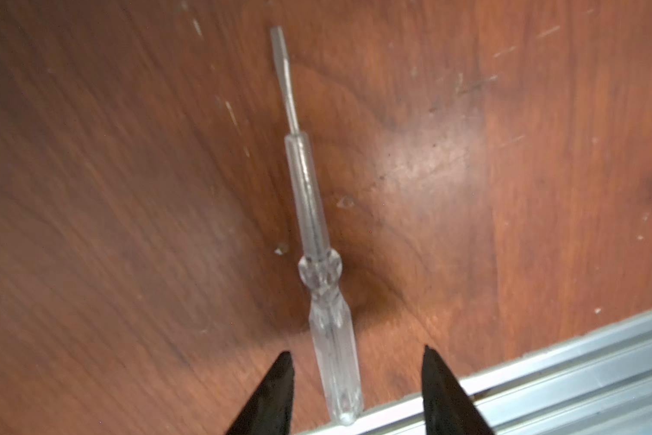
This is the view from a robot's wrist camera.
To set a sponge in the same half of the image as the metal rail at (624, 359), should the robot put it in the right or left half?
=> right
With view-space z negative in front of the camera, would the metal rail at (624, 359) or the screwdriver at (318, 238) have a z of greater magnitude? Answer the metal rail at (624, 359) or the screwdriver at (318, 238).
=> the metal rail
If motion from the metal rail at (624, 359)'s position to the screwdriver at (318, 238)'s position continued one more equal step, would it end up to the left or right of the screwdriver at (318, 238)?
=> left
